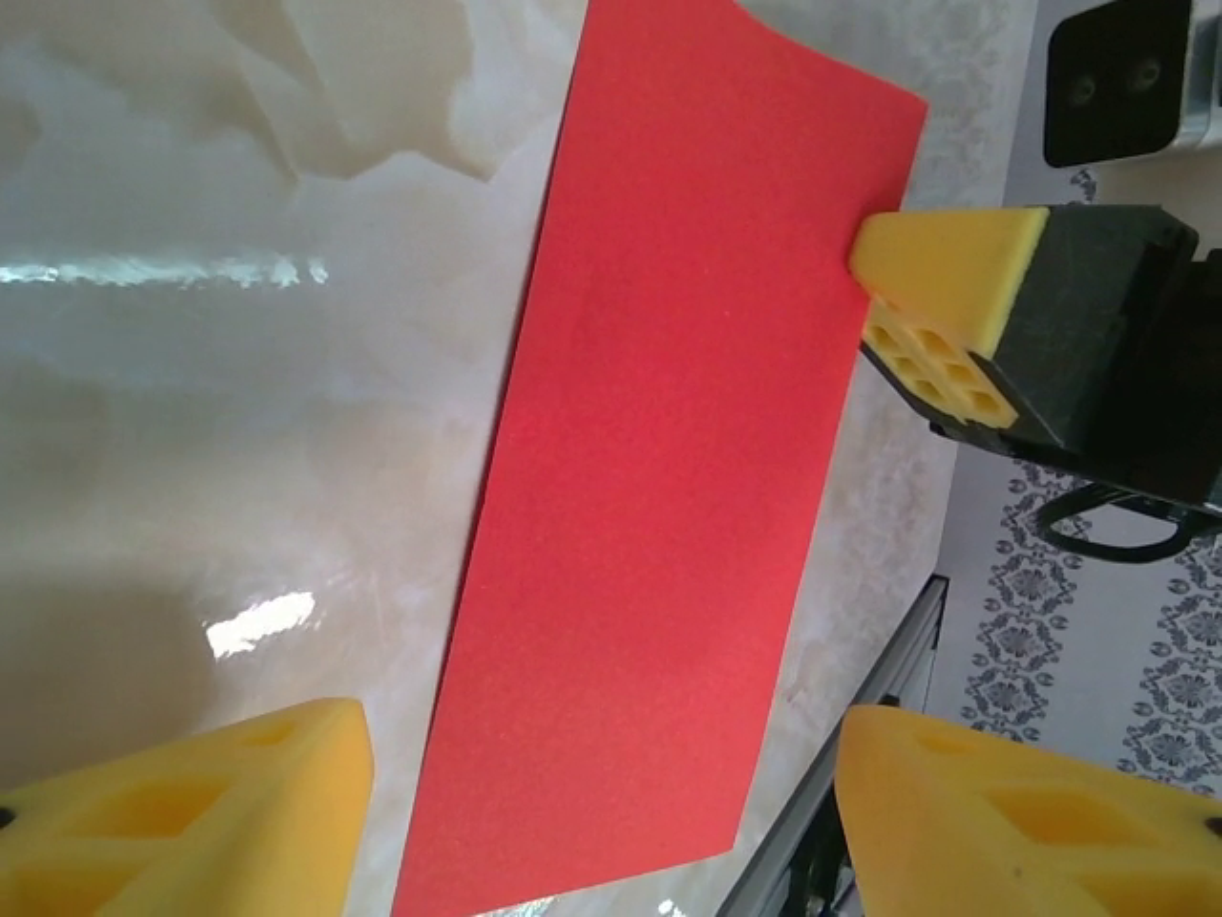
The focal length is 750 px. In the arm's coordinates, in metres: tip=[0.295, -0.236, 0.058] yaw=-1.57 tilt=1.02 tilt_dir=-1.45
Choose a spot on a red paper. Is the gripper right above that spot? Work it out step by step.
Red paper: at (694, 319)
Going straight down, the gripper lands at: (359, 633)
Gap right in the picture ~ 0.079 m
Gap up in the picture ~ 0.038 m
Picture right, in the arm's axes = (cos(yaw), sin(yaw)) = (cos(-1.57), sin(-1.57)) = (0.001, -1.000)
Picture up, in the arm's axes = (-sin(yaw), cos(yaw)) = (1.000, 0.001)
Move = gap right * picture right + gap up * picture up = 0.079 * (0.001, -1.000) + 0.038 * (1.000, 0.001) = (0.038, -0.079) m
Target = tip + move = (0.295, -0.236) + (0.038, -0.079) = (0.333, -0.315) m
Length of the move = sqrt(0.038**2 + (-0.079)**2) = 0.088 m
Lined up (within 0.02 m)? 0.088 >= 0.02, so no
